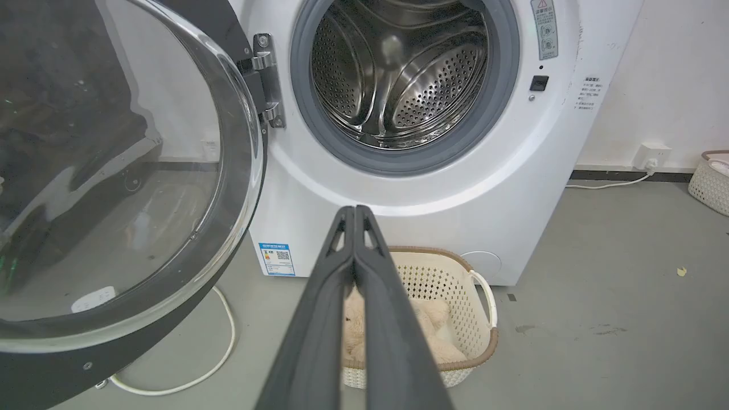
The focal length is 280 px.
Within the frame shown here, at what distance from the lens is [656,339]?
1.849 ft

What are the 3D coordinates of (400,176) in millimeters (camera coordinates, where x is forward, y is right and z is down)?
(522, 71, -39)

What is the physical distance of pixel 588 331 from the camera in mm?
589

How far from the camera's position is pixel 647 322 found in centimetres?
59.5

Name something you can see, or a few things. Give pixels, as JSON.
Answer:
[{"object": "door", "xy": [113, 170]}]

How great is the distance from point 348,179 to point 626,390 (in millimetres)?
662

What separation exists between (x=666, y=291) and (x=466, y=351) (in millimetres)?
600

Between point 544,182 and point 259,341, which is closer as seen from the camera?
point 544,182

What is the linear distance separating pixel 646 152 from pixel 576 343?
2.824 feet

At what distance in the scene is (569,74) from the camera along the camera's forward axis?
15.44 inches

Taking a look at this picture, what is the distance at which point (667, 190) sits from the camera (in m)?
1.003

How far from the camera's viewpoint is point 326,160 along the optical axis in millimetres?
512

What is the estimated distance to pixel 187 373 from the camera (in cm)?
53.5

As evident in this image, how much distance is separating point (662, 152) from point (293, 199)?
1.307 metres

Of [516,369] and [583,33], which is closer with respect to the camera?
[583,33]

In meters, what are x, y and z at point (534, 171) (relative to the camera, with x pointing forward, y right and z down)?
(0.472, 0.294, -0.044)

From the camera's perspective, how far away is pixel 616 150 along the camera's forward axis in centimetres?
100.6

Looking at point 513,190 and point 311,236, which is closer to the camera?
point 513,190
